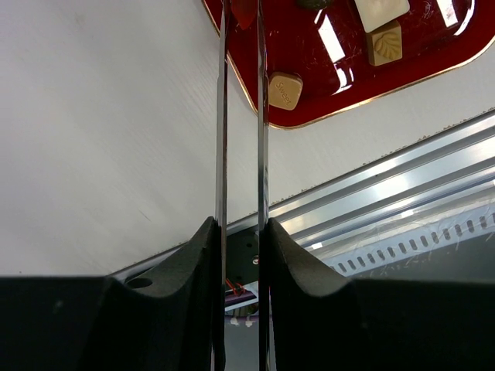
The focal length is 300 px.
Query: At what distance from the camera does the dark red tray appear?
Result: It's roughly 8.9 inches from the lens.
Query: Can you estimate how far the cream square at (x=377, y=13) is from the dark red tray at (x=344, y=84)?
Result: The distance is about 2.1 inches.
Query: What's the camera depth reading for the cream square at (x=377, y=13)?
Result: Estimated at 7.2 inches.
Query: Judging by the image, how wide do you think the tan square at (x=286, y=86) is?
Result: Somewhere near 1.0 inches.
